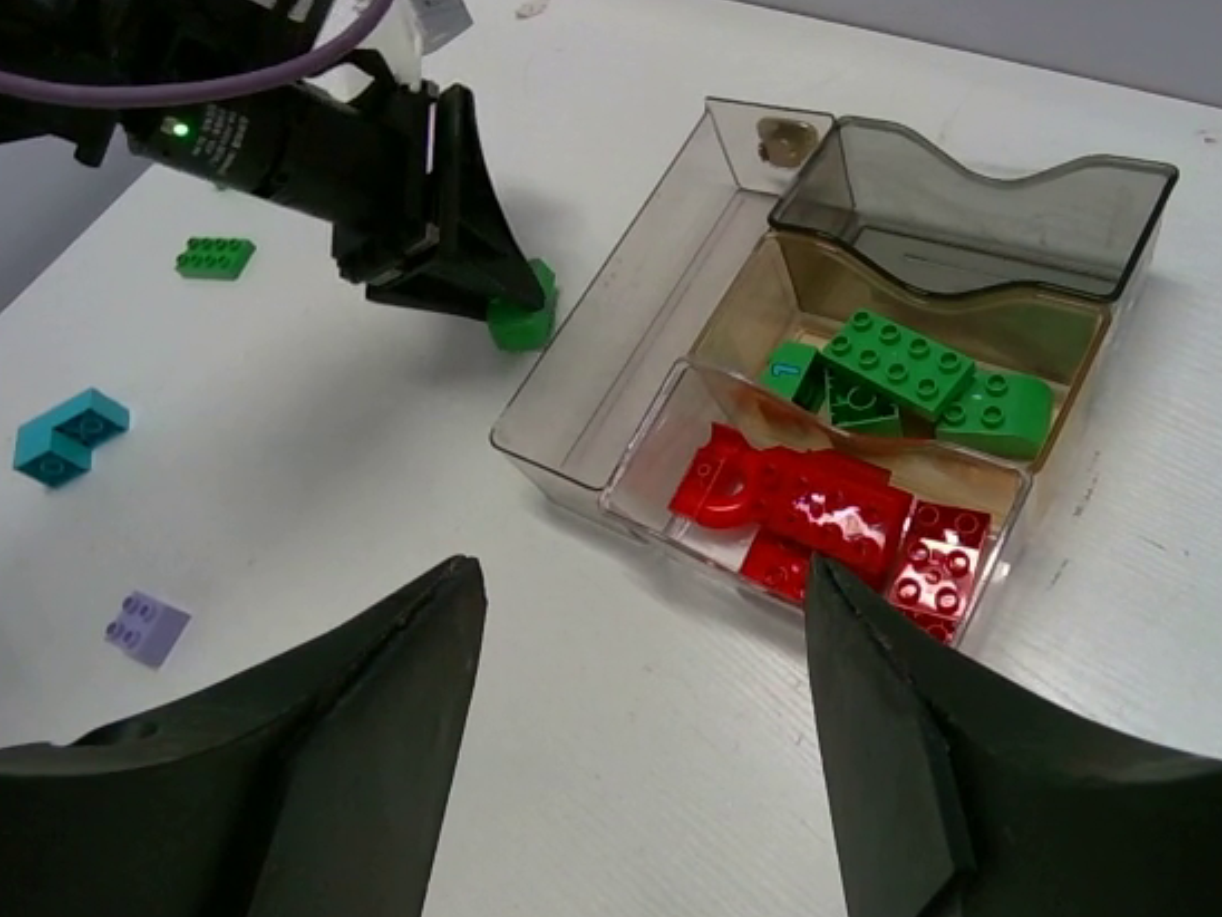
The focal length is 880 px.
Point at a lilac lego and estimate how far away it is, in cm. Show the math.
Pixel: (148, 625)
Edges: (121, 613), (173, 644)
Apparent size = sqrt((173 - 121)^2 + (644 - 613)^2) = 61 px
True size ≈ 3.4 cm
Distance = focal length * true size / apparent size = 880 * 3.4 / 61 = 49.0 cm
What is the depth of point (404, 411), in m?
0.531
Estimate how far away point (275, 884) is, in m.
0.074
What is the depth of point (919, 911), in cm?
8.3
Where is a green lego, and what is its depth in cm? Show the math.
Pixel: (875, 351)
Edges: (839, 334), (959, 394)
Apparent size = sqrt((959 - 839)^2 + (394 - 334)^2) = 134 px
True size ≈ 6.1 cm
Distance = focal length * true size / apparent size = 880 * 6.1 / 134 = 40.1 cm
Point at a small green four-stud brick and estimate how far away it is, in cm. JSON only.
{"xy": [212, 257], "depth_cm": 66.0}
